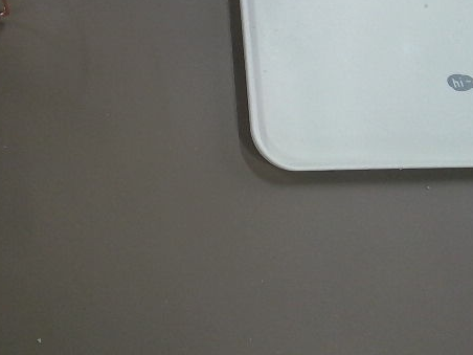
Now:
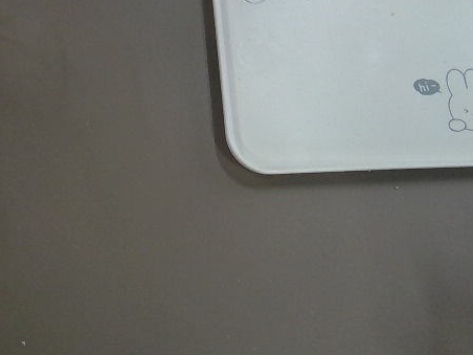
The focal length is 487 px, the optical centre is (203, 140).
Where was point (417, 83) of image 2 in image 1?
[450, 78]
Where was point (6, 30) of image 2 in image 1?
[26, 17]
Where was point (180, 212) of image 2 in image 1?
[202, 208]
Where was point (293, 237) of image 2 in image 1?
[319, 236]
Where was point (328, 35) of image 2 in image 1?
[358, 26]
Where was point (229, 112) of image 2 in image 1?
[254, 105]
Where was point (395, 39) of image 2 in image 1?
[428, 32]
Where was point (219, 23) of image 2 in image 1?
[245, 12]
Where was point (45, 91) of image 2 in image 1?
[65, 80]
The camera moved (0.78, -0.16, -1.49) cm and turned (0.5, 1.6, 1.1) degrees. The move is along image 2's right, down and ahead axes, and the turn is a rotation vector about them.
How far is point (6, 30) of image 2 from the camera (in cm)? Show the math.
In image 1: (26, 17)
Lens distortion: small
Without the rotation = (26, 17) rotated by (-0.5, -1.6, -1.1) degrees = (9, 24)
Shift in y = 24 - 30 = -6 px, too small to triangulate
Depth ≈ 38.0 cm
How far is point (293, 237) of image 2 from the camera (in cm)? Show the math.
In image 1: (319, 236)
Lens distortion: small
Without the rotation = (319, 236) rotated by (-0.5, -1.6, -1.1) degrees = (307, 238)
Shift in x = 307 - 293 = 14 px
Pixels from centre = 307 - 203 = 104 px
Depth = (focal length × move right - pixels from centre × move ahead) / shift = (487 × 0.78 - 104 × (-1.49)) / 14 = (379.86 - (-154.96)) / 14 = 534.82 / 14 = 38.2 cm
